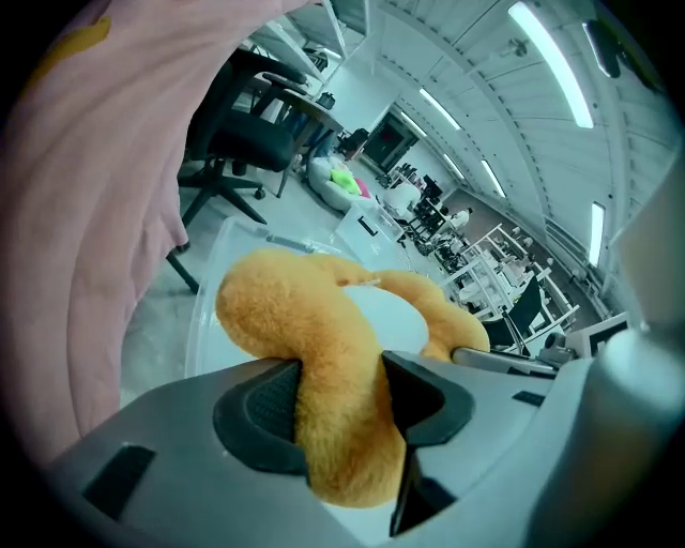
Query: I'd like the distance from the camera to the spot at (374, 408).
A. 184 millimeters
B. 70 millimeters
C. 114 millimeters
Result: B. 70 millimeters
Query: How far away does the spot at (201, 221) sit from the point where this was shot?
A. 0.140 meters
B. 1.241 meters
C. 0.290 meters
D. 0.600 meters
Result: D. 0.600 meters
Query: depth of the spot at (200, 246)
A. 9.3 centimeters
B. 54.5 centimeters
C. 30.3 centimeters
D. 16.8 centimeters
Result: B. 54.5 centimeters
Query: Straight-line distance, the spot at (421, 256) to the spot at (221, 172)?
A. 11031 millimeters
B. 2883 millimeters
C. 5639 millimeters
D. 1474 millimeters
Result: B. 2883 millimeters
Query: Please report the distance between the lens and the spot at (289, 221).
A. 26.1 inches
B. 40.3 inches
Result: B. 40.3 inches
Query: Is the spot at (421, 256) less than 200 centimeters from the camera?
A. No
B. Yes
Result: A. No
